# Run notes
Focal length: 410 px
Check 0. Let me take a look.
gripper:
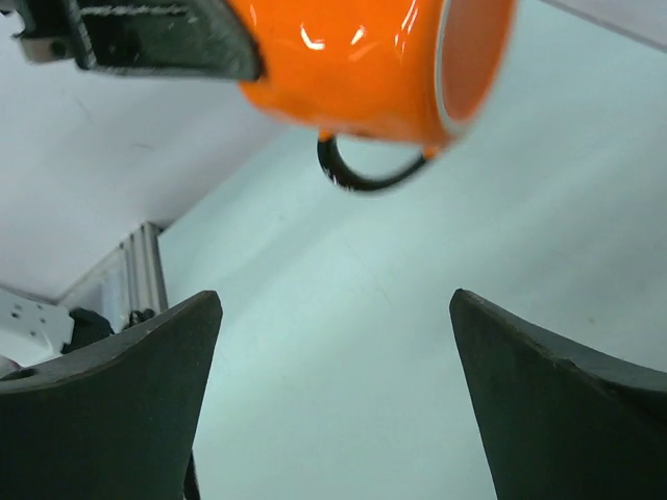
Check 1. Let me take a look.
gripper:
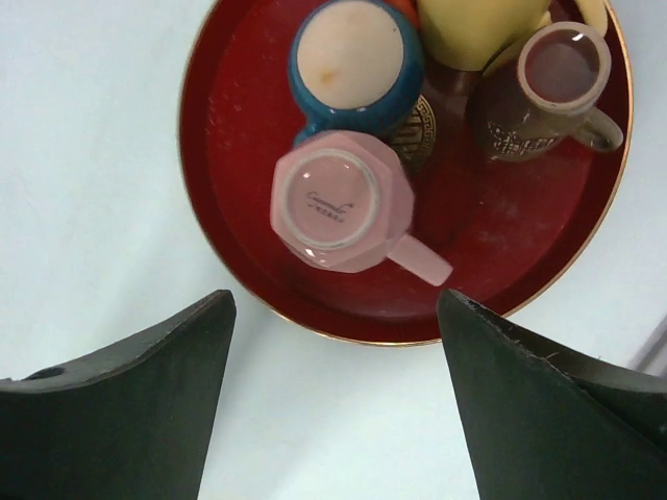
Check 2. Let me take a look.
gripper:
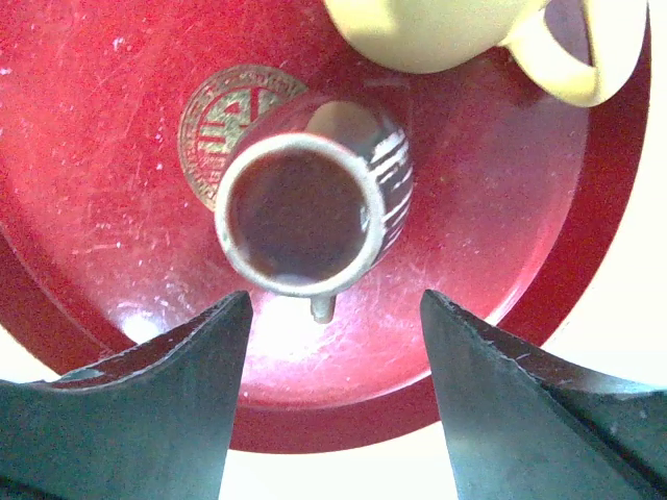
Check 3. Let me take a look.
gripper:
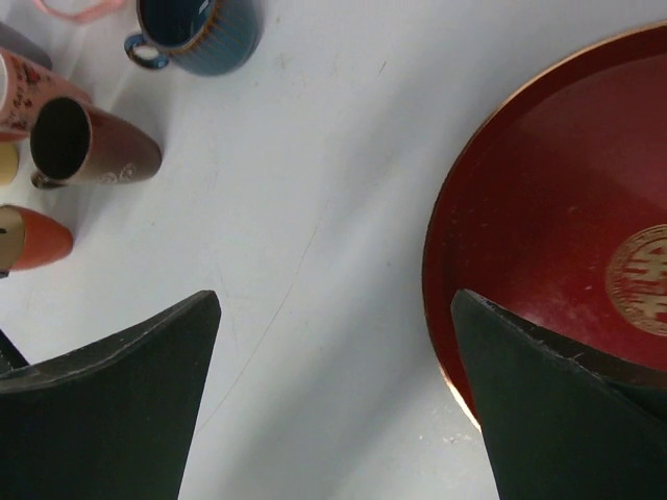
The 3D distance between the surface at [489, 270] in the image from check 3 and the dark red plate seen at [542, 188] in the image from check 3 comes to 6.6 cm.
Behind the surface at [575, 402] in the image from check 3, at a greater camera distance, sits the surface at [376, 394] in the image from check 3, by 24.6 cm.
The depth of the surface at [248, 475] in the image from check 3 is 36.2 cm.
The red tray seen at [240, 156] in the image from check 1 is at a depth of 31.4 cm.
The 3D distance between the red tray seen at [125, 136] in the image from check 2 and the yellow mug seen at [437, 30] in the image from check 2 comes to 14.0 cm.
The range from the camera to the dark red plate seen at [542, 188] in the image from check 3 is 27.3 cm.
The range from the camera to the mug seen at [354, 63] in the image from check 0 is 12.5 cm.
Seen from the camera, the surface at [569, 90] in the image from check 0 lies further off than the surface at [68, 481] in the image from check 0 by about 38.8 cm.
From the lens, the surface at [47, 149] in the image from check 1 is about 34.8 cm away.
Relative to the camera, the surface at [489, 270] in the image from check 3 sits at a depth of 28.5 cm.
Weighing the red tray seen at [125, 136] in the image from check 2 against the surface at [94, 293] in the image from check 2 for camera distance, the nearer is the red tray seen at [125, 136] in the image from check 2.
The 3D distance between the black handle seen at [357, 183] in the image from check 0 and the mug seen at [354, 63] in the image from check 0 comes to 8.5 cm.
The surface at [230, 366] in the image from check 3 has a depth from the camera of 36.5 cm.
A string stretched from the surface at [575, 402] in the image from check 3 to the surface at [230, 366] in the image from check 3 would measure 33.2 cm.
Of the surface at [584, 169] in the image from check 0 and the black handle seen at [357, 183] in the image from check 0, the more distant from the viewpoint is the surface at [584, 169] in the image from check 0.
